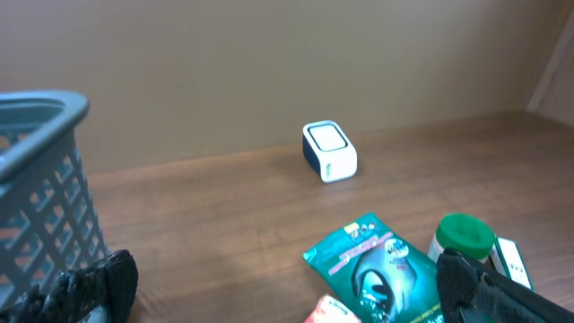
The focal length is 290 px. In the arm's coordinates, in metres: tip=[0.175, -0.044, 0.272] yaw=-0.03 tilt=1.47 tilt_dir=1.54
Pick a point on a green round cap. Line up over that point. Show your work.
Green round cap: pixel (465, 233)
Going straight down, the gripper lands: below the image
Error right in the image ≈ 0.233 m
Error up in the image ≈ 0.212 m
Image right, in the arm's axes = (cos(yaw), sin(yaw)) = (cos(-0.03), sin(-0.03)) = (1.000, -0.030)
Image up, in the arm's axes = (-sin(yaw), cos(yaw)) = (0.030, 1.000)
Move = error right × image right + error up × image up = 0.233 × (1.000, -0.030) + 0.212 × (0.030, 1.000) = (0.239, 0.205) m
Goal = tip + move = (0.175, -0.044) + (0.239, 0.205) = (0.414, 0.161) m
Length of the move = √(0.239² + 0.205²) = 0.315 m
Lined up before the move (within 0.02 m)? 0.315 ≥ 0.02, so no
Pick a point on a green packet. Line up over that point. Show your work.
Green packet: pixel (379, 274)
Going straight down, the gripper lands: below the image
Error right in the image ≈ 0.119 m
Error up in the image ≈ 0.183 m
Image right, in the arm's axes = (cos(yaw), sin(yaw)) = (cos(-0.03), sin(-0.03)) = (1.000, -0.030)
Image up, in the arm's axes = (-sin(yaw), cos(yaw)) = (0.030, 1.000)
Move = error right × image right + error up × image up = 0.119 × (1.000, -0.030) + 0.183 × (0.030, 1.000) = (0.124, 0.179) m
Goal = tip + move = (0.175, -0.044) + (0.124, 0.179) = (0.299, 0.135) m
Length of the move = √(0.124² + 0.179²) = 0.218 m
Lined up before the move (within 0.02 m)? 0.218 ≥ 0.02, so no
